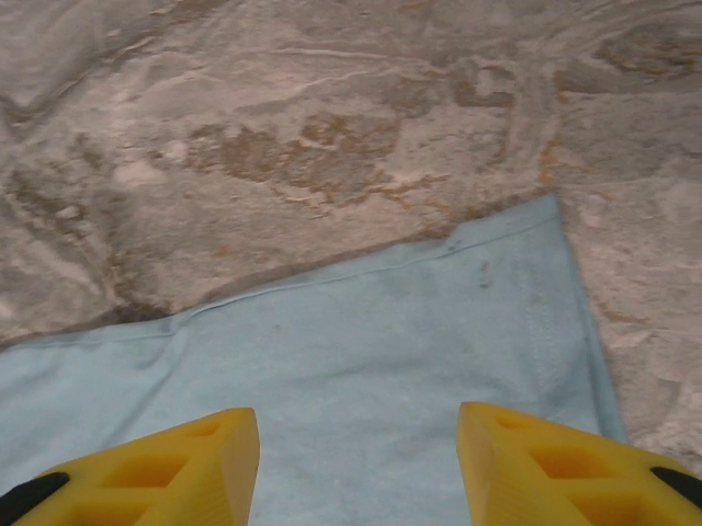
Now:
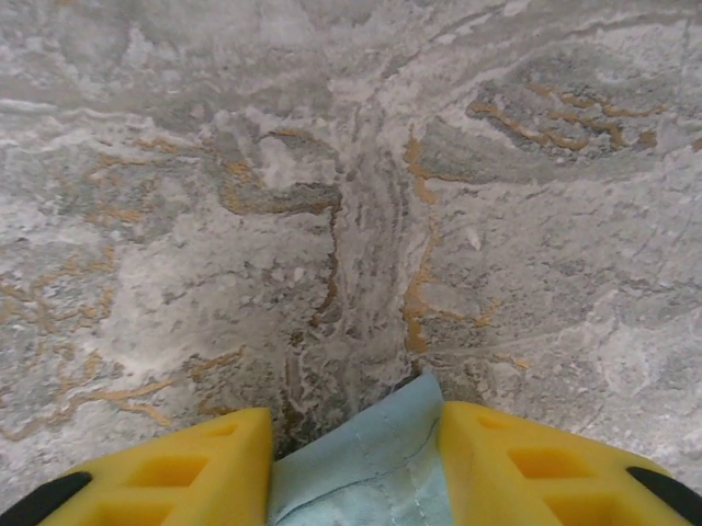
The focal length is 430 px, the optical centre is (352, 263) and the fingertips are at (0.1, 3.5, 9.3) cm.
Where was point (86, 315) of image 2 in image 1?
[381, 151]
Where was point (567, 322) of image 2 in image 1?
[641, 175]
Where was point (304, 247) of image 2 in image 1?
[490, 124]
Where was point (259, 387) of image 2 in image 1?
[456, 194]
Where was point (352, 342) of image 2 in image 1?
[509, 175]
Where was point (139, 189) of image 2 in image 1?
[417, 93]
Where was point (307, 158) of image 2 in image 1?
[500, 79]
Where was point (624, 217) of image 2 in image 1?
[689, 114]
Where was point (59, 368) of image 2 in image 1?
[365, 175]
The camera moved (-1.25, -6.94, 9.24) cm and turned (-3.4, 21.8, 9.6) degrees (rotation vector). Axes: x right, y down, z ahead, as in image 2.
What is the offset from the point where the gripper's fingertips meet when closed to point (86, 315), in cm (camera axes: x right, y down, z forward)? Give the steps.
Match in image 1: (381, 151)
Lens distortion: small
Corrected for the turn = (381, 151) rotated by (3.4, -21.8, -9.6) degrees = (189, 127)
Disparity in y = 127 − 315 = -188 px
Pixels from centre = 127 − 263 = -136 px
Depth = (focal length × move down − pixels from centre × move ahead) ÷ disparity = (430 × (-6.94) − (-136) × 9.24) ÷ (-188) = (-2984.2 − (-1256.64)) ÷ (-188) = -1727.56 ÷ (-188) = 9.2 cm
Right of the camera = (x − centre x) × depth ÷ focal length = (86 − 352) × 9.2 ÷ 430 = -5.7 cm
Down from the camera = (y − centre y) × depth ÷ focal length = (315 − 263) × 9.2 ÷ 430 = 1.1 cm
From the fingertips = (right, down, depth) − fingertips = (-5.7, 1.1, 9.2) − (0.1, 3.5, 9.3) = (-5.8, -2.4, -0.1) cm
Between the fingers? no
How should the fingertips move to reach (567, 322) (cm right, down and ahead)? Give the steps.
Match in image 1: (641, 175)
Lens distortion: small
Corrected for the turn = (641, 175) rotated by (3.4, -21.8, -9.6) degrees = (430, 135)
Disparity in y = 135 − 322 = -187 px
Pixels from centre = 135 − 263 = -128 px
Depth = (focal length × move down − pixels from centre × move ahead) ÷ disparity = (430 × (-6.94) − (-128) × 9.24) ÷ (-187) = (-2984.2 − (-1182.72)) ÷ (-187) = -1801.48 ÷ (-187) = 9.6 cm
Right of the camera = (x − centre x) × depth ÷ focal length = (567 − 352) × 9.6 ÷ 430 = 4.8 cm
Down from the camera = (y − centre y) × depth ÷ focal length = (322 − 263) × 9.6 ÷ 430 = 1.3 cm
From the fingertips = (right, down, depth) − fingertips = (4.8, 1.3, 9.6) − (0.1, 3.5, 9.3) = (4.7, -2.2, 0.3) cm
Between the fingers? maybe
